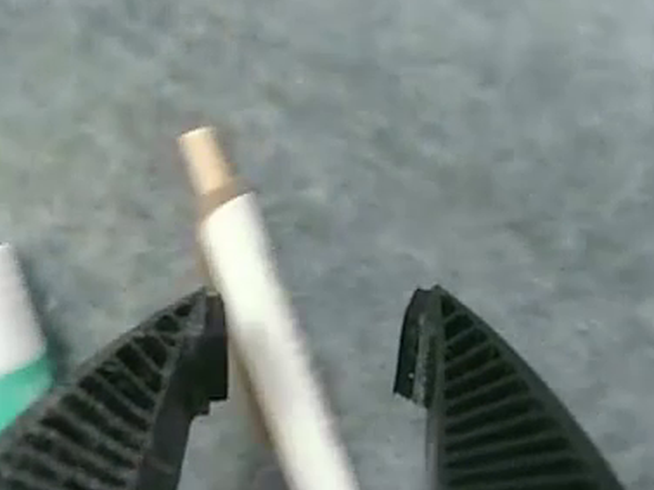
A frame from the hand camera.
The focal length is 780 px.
Tell me the distance from the viewpoint to the spot at (94, 198). Give it in inches. Tell me briefly.

The camera is 5.7 inches from the spot at (94, 198).

Tell me the distance from the viewpoint to the spot at (111, 433). Give it in inches. Tell me briefly.

The camera is 4.0 inches from the spot at (111, 433).

Tell me the distance from the viewpoint to the spot at (149, 340). Give it in inches. Tell me briefly.

The camera is 4.6 inches from the spot at (149, 340).

Tell me the distance from the viewpoint to the spot at (625, 264). Give it in inches. Tell me briefly.

The camera is 5.4 inches from the spot at (625, 264).

Tell me the distance from the viewpoint to the spot at (473, 23). Give it in inches. Tell me briefly.

The camera is 5.2 inches from the spot at (473, 23).

Tell me the distance from the viewpoint to the spot at (618, 331). Give it in inches. Tell me briefly.

The camera is 5.5 inches from the spot at (618, 331).

What is the depth value of the spot at (33, 288)? Give it in inches. Tell me briefly.

Somewhere near 5.9 inches.

